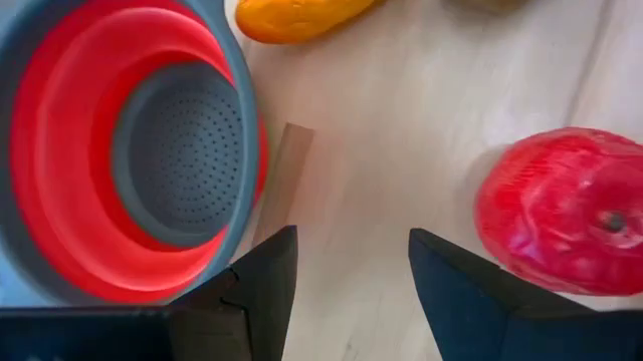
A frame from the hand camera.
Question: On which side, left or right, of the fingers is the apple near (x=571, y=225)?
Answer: Right

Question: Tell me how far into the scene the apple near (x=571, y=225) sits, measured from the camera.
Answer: 12.5 cm

